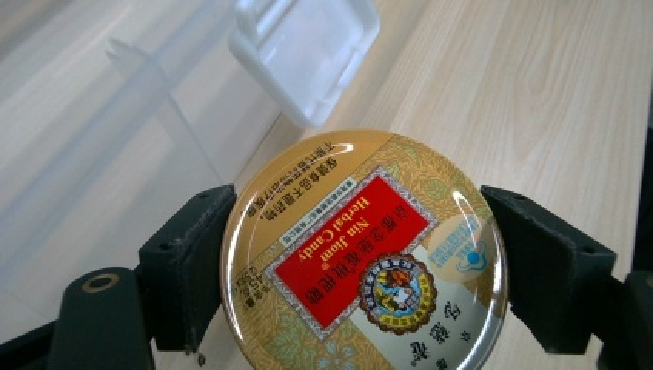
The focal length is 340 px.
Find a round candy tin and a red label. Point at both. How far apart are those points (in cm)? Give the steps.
Round candy tin: at (364, 265), depth ~ 7.6 cm
Red label: at (378, 222), depth ~ 7.9 cm
Offset across the image ~ 1.0 cm
Depth offset = 7.9 - 7.6 = 0.3 cm
Distance = sqrt(offset across the image**2 + depth offset**2) = sqrt(1.0**2 + 0.3**2) = 1.0 cm
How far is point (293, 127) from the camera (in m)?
0.20
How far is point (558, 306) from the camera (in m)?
0.07
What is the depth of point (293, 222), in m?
0.08
